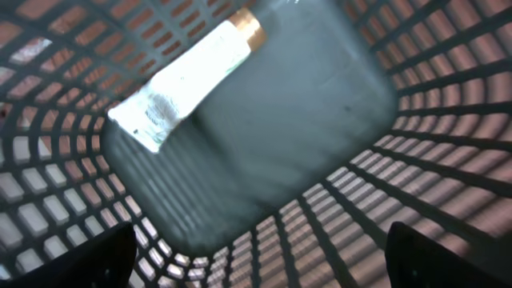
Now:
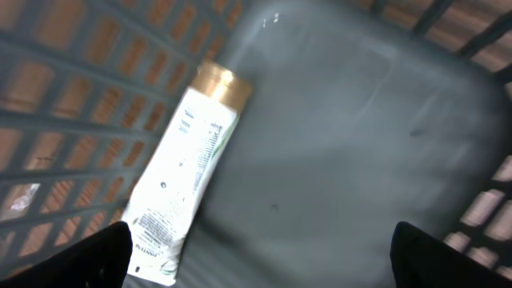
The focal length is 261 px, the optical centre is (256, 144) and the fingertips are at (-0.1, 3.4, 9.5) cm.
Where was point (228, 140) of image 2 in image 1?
[238, 66]
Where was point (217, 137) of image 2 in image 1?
[233, 61]
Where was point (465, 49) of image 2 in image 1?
[389, 71]
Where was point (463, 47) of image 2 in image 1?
[388, 69]
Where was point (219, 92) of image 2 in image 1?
[247, 31]
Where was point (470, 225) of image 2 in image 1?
[352, 164]
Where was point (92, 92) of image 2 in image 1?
out of view
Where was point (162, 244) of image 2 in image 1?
[165, 117]
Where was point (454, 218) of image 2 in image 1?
[345, 160]
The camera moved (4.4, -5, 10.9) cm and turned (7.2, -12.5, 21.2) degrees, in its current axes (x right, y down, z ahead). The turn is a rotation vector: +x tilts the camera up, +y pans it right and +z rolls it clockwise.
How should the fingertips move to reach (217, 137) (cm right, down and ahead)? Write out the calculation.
In image 1: (233, 61)
Lens distortion: small
Corrected for the turn = (233, 61) rotated by (-7.2, 12.5, -21.2) degrees = (267, 99)
Parallax in x = 267 - 217 = 50 px
Pixels from centre = 267 - 256 = 11 px
Depth = (focal length * move right - pixels from centre * move ahead) / parallax = (261 * 4.4 - 11 * 10.9) / 50 = (1148.4 - 119.9) / 50 = 1028.5 / 50 = 20.6 cm
Right of the camera = (x - centre x) * depth / focal length = (217 - 256) * 20.6 / 261 = -3.1 cm
Down from the camera = (y - centre y) * depth / focal length = (137 - 144) * 20.6 / 261 = -0.6 cm
From the fingertips = (right, down, depth) - fingertips = (-3.1, -0.6, 20.6) - (-0.1, 3.4, 9.5) = (-3.0, -4.0, 11.1) cm
Between the fingers? no
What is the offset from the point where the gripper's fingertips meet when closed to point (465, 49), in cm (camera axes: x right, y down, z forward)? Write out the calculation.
In image 1: (389, 71)
Lens distortion: small
Corrected for the turn = (389, 71) rotated by (-7.2, 12.5, -21.2) degrees = (427, 40)
Parallax in x = 427 - 465 = -38 px
Pixels from centre = 427 - 256 = 171 px
Depth = (focal length * move right - pixels from centre * move ahead) / parallax = (261 * 4.4 - 171 * 10.9) / (-38) = (1148.4 - 1863.9) / (-38) = -715.5 / (-38) = 18.8 cm
Right of the camera ~ 15.3 cm
Down from the camera ~ -7.0 cm
From the fingertips = (right, down, depth) - fingertips = (15.3, -7.0, 18.8) - (-0.1, 3.4, 9.5) = (15.4, -10.4, 9.3) cm
Between the fingers? no
